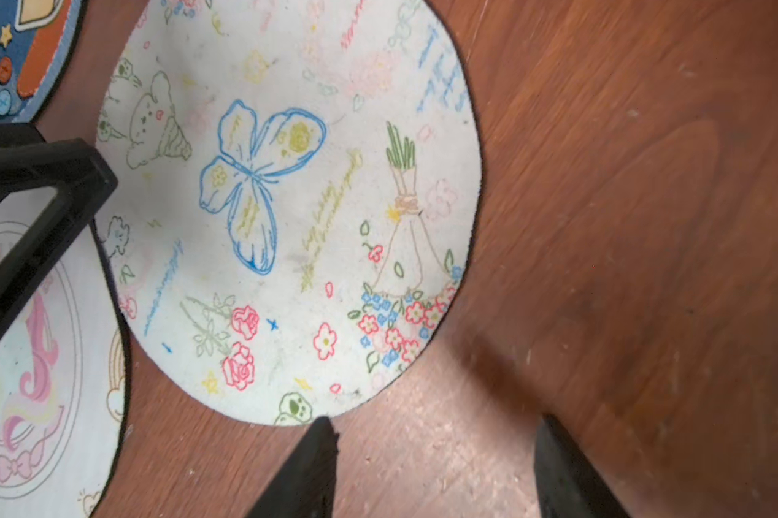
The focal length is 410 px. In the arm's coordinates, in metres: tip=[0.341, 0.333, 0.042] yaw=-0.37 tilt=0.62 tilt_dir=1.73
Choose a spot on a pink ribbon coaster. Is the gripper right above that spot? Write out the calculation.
Pink ribbon coaster: pixel (29, 386)
Going straight down, the gripper lands at: (477, 397)
Error right in the image ≈ -0.219 m
Error up in the image ≈ -0.025 m (as if seen from straight overhead; perspective puts the point's pixel above the landing spot)
Image right, in the arm's axes = (cos(yaw), sin(yaw)) = (cos(-0.37), sin(-0.37)) = (0.932, -0.362)
Image up, in the arm's axes = (-sin(yaw), cos(yaw)) = (0.362, 0.932)
Move = error right × image right + error up × image up = -0.219 × (0.932, -0.362) + (-0.025) × (0.362, 0.932) = (-0.213, 0.056) m
New position = tip + move = (0.341, 0.333) + (-0.213, 0.056) = (0.128, 0.389) m
Length of the move = √((-0.213)² + 0.056²) = 0.220 m
Lined up (within 0.02 m)? 0.220 ≥ 0.02, so no
